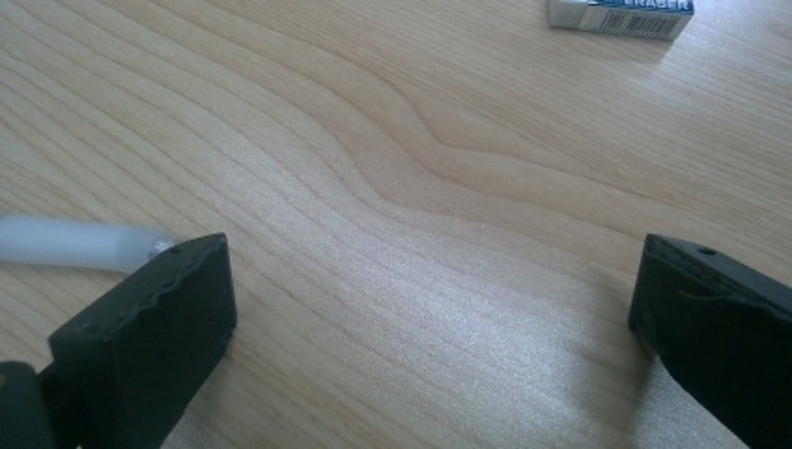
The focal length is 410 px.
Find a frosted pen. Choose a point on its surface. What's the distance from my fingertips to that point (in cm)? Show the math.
Where the fingertips would meet: pixel (427, 247), depth: about 11.2 cm
Frosted pen: pixel (40, 240), depth: about 9.6 cm
Forward = object depth - fingertip depth = 9.6 - 11.2 = -1.6 cm
Right of the fingertips: about -9.4 cm
Down from the fingertips: about -0.3 cm
Total distance = sqrt(forward^2 + right^2 + down^2) = sqrt((-1.6)^2 + (-9.4)^2 + (-0.3)^2) = 9.5 cm
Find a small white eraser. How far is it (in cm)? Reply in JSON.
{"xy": [656, 19], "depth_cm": 13.4}
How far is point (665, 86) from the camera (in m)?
0.130
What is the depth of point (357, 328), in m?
0.096
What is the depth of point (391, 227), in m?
0.108
